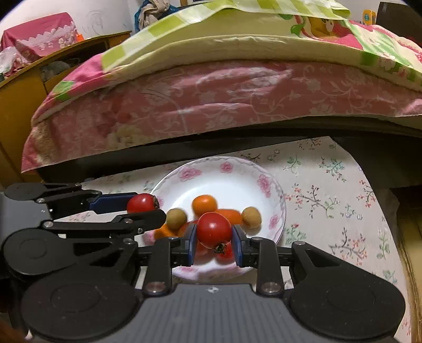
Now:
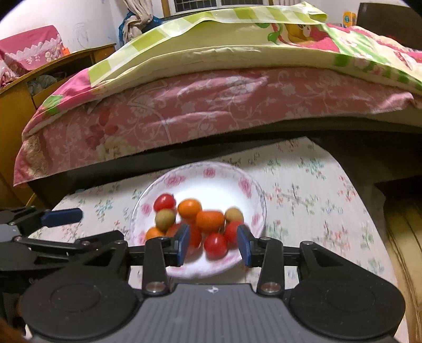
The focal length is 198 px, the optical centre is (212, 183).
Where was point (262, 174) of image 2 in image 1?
[282, 172]
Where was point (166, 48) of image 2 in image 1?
[185, 34]
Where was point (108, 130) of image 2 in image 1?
[121, 118]
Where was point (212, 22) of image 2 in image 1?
[233, 10]
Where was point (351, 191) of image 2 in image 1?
[371, 196]
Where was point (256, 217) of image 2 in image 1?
[275, 219]
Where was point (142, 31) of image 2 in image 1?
[159, 18]
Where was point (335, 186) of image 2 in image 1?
[355, 190]
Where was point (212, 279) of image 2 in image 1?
[222, 281]
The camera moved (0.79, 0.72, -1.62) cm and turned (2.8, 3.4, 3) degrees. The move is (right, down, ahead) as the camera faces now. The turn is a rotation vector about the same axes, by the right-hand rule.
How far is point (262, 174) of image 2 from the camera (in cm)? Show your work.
Match in image 1: (282, 172)
Lens distortion: small
Without the rotation = (282, 172) rotated by (-2.8, -3.4, -3) degrees = (269, 179)
Parallax in x = 269 - 262 = 7 px, too small to triangulate
Depth: about 31.8 cm
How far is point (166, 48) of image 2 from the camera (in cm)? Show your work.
Match in image 1: (185, 34)
Lens distortion: too large to triangulate
Depth: about 27.7 cm
